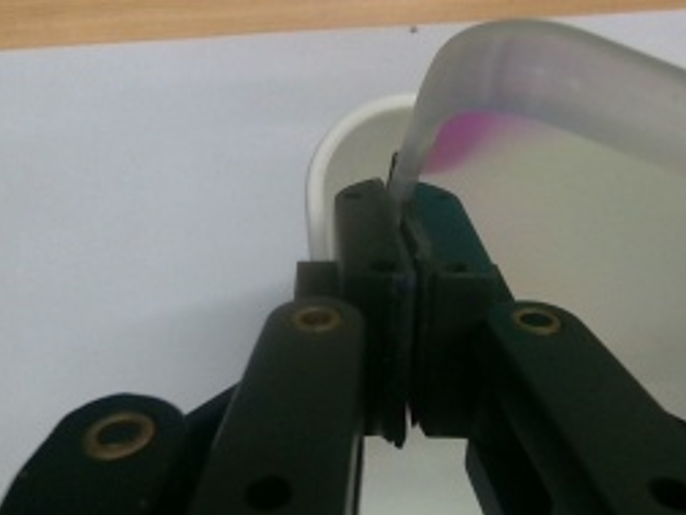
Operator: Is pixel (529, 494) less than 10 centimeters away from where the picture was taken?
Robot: Yes
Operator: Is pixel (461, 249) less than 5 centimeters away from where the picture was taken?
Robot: No
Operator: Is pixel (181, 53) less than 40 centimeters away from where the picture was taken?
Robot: Yes
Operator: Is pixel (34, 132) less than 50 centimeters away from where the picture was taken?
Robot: Yes
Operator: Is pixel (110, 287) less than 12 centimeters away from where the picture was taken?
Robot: No
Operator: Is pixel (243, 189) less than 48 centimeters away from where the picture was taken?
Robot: Yes
